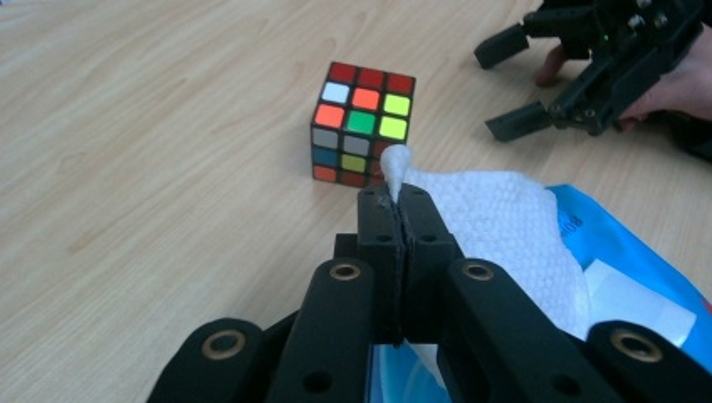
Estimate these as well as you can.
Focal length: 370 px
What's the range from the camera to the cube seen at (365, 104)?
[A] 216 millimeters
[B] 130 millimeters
[A] 216 millimeters
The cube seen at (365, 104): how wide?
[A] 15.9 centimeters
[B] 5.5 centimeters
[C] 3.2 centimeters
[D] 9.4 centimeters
[B] 5.5 centimeters
